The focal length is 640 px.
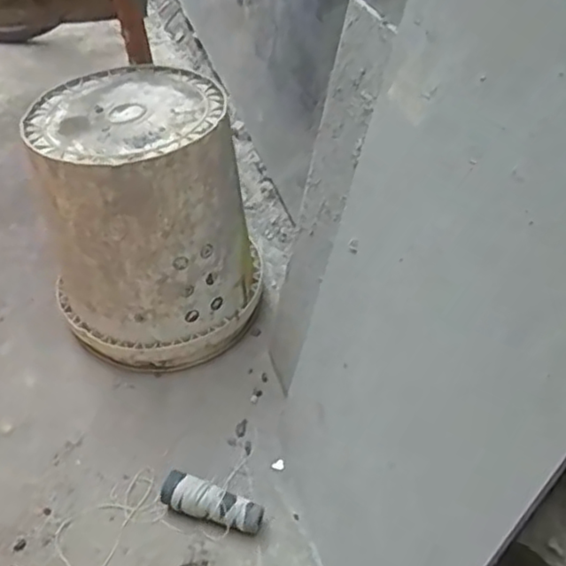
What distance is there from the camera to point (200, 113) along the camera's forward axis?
0.81 meters

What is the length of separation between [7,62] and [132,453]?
141.6 cm

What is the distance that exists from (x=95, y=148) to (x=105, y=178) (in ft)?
0.19

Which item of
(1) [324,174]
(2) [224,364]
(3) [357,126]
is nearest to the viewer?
(3) [357,126]

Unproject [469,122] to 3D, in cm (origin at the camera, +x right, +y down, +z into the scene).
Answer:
(13.0, -11.2, 44.5)

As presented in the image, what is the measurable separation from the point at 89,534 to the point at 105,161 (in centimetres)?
43.5

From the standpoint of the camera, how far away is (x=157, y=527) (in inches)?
29.78

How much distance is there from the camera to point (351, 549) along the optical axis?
0.69 metres

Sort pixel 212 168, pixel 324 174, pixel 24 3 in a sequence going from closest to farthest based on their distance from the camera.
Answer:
pixel 324 174
pixel 212 168
pixel 24 3

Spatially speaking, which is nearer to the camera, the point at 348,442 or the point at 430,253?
the point at 430,253

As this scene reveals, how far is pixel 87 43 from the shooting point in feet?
5.89

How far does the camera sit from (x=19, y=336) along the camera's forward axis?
98.3cm

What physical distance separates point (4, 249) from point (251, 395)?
1.885 feet

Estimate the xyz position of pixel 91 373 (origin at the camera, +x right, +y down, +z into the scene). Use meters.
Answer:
(-0.282, 0.133, 0.946)

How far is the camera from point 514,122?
1.343ft

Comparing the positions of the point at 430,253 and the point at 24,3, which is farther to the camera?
the point at 24,3

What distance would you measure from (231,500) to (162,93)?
531 mm

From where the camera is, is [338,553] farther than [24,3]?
No

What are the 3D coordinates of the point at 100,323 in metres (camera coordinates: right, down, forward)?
(-0.257, 0.057, 0.901)

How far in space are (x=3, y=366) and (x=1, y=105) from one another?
876mm

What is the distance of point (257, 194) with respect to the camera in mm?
1225

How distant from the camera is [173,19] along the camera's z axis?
1877mm

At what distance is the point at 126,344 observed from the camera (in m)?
0.90
